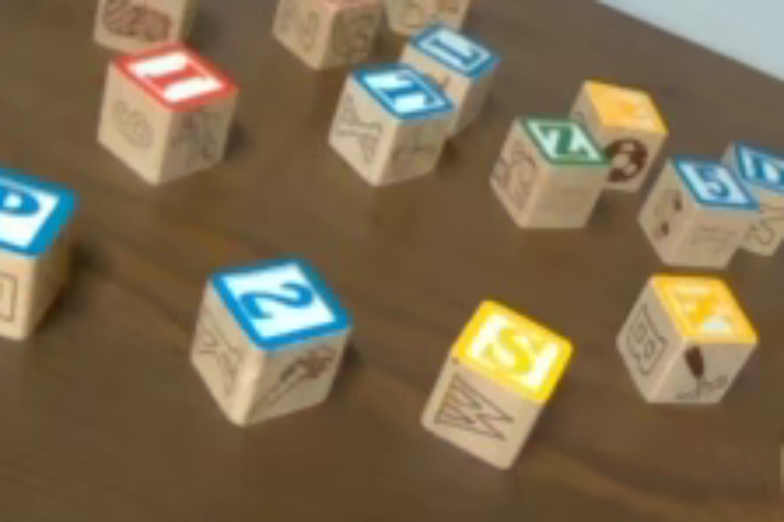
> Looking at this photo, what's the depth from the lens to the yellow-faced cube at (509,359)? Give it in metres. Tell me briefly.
Roughly 0.319 metres.
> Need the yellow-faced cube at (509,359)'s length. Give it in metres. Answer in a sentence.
It measures roughly 0.042 metres.
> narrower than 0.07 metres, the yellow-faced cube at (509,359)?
yes
